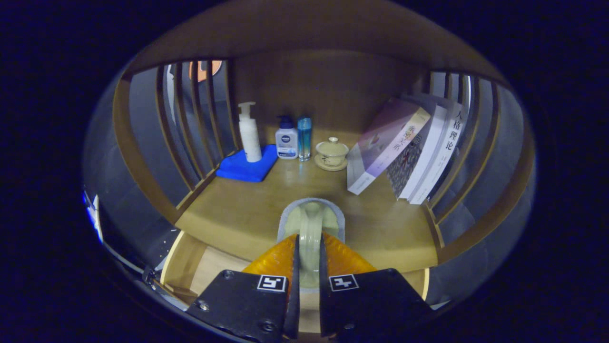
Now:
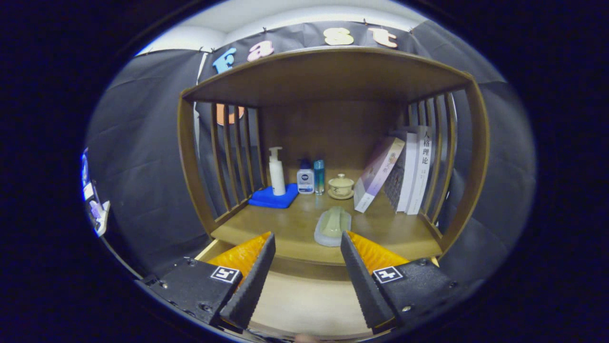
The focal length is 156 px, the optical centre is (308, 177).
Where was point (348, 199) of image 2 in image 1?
[340, 171]
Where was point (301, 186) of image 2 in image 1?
[281, 150]
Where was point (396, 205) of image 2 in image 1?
[399, 190]
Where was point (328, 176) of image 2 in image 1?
[316, 139]
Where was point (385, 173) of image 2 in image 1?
[395, 151]
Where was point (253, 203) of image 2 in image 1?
[221, 175]
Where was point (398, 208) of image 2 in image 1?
[401, 195]
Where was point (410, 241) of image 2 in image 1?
[409, 244]
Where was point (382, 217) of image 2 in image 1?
[378, 201]
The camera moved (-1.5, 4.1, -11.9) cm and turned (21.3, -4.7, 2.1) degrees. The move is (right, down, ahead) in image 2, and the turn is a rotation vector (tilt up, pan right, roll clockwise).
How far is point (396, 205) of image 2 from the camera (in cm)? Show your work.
Same point in image 1: (399, 190)
Lens distortion: too large to triangulate
Estimated depth ≈ 37.5 cm
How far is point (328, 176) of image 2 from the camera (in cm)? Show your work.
Same point in image 1: (316, 139)
Lens distortion: too large to triangulate
Estimated depth ≈ 55.0 cm
